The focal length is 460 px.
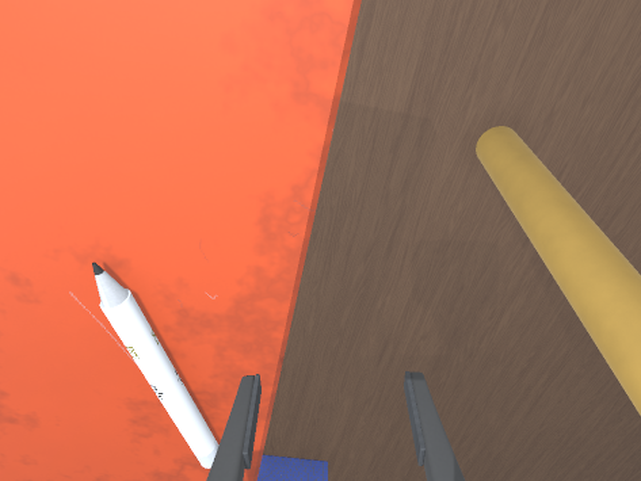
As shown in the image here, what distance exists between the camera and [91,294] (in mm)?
158

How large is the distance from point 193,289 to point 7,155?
65mm

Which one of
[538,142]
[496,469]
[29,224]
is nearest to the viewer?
[29,224]

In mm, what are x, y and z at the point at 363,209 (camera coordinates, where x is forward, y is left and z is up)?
(1074, -101, 73)

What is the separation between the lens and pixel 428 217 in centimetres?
108.5

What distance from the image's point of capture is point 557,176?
1.020 meters

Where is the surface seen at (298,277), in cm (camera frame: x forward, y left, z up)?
(15.4, 0.7, -1.2)

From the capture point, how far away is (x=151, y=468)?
220mm

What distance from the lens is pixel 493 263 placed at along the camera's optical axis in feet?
3.814

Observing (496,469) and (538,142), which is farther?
(496,469)

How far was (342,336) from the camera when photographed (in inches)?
51.93

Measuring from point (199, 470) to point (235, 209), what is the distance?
0.484 ft

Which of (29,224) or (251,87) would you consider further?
(29,224)

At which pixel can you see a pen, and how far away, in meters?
(155, 365), 0.164 meters

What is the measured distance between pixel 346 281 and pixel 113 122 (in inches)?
43.03

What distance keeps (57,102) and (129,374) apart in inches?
4.21

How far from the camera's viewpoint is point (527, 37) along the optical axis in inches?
33.57

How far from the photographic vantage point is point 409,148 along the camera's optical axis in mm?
985
